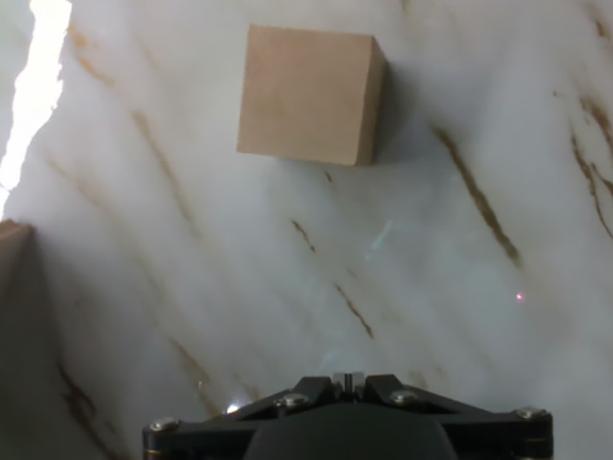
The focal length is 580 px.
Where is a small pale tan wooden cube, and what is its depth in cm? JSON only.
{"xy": [313, 70], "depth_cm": 26.4}
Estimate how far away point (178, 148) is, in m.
0.34
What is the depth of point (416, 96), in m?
0.32
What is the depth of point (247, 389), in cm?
34.8
